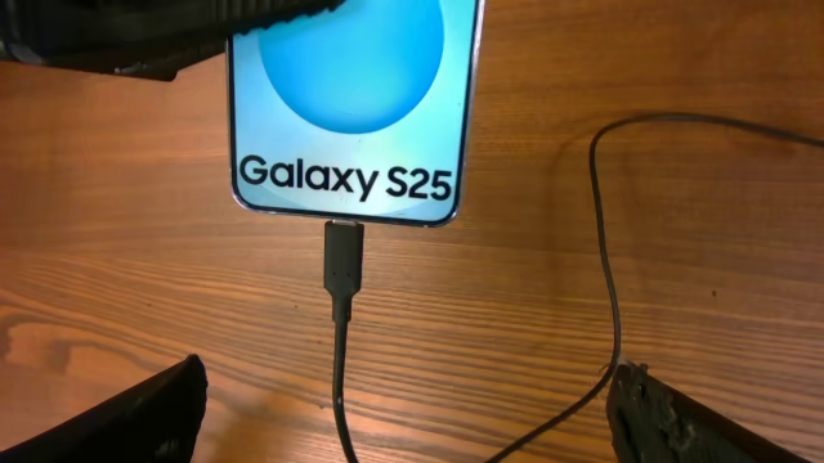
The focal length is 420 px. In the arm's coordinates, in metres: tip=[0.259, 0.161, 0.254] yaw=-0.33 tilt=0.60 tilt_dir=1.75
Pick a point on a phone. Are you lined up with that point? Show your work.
Phone: pixel (353, 76)
Spot straight below the gripper: (511, 300)
Gap right in the image: about -0.020 m
Gap up in the image: about 0.081 m
Image right, in the arm's axes = (cos(yaw), sin(yaw)) = (cos(-0.33), sin(-0.33)) = (0.946, -0.324)
Image up, in the arm's axes = (-sin(yaw), cos(yaw)) = (0.324, 0.946)
Move = gap right * image right + gap up * image up = -0.020 * (0.946, -0.324) + 0.081 * (0.324, 0.946) = (0.007, 0.083) m
New position = tip + move = (0.259, 0.161) + (0.007, 0.083) = (0.266, 0.244) m
Distance to move = sqrt(0.007^2 + 0.083^2) = 0.083 m
Lined up (within 0.02 m)? 0.083 >= 0.02, so no
